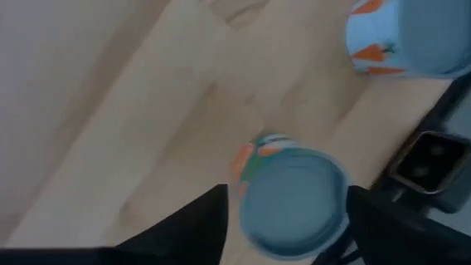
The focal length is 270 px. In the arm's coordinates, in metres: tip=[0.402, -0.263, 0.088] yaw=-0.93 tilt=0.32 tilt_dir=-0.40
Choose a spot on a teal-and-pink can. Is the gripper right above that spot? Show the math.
Teal-and-pink can: at (292, 185)
Spot straight below the gripper: (268, 175)
Offset right in the picture ~ 0.014 m
Offset up in the picture ~ -0.008 m
Picture right, in the arm's axes = (cos(yaw), sin(yaw)) = (cos(-0.93), sin(-0.93)) = (0.598, -0.802)
Picture up, in the arm's axes = (-sin(yaw), cos(yaw)) = (0.802, 0.598)
Move = offset right * picture right + offset up * picture up = 0.014 * (0.598, -0.802) + (-0.008) * (0.802, 0.598) = (0.002, -0.016) m
New position = tip + move = (0.402, -0.263) + (0.002, -0.016) = (0.404, -0.279) m
Distance to move = sqrt(0.002**2 + (-0.016)**2) = 0.016 m
Lined up (within 0.02 m)? 0.016 < 0.02, so yes
